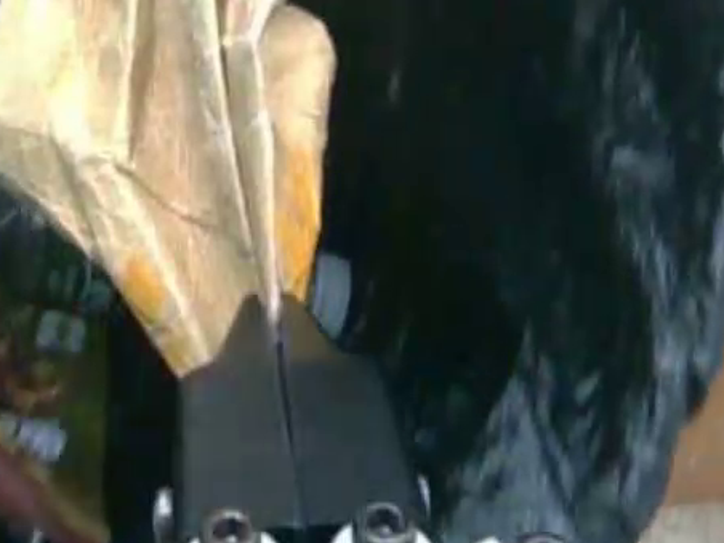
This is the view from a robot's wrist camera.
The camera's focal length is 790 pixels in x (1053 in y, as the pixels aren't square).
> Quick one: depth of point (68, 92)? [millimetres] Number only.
130
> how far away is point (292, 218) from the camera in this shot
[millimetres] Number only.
137
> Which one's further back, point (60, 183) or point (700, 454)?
point (700, 454)
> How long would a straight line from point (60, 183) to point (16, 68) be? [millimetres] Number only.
17
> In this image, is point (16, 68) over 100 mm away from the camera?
Yep.
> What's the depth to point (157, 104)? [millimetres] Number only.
131
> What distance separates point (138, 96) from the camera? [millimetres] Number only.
130
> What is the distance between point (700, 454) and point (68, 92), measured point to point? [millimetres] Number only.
572
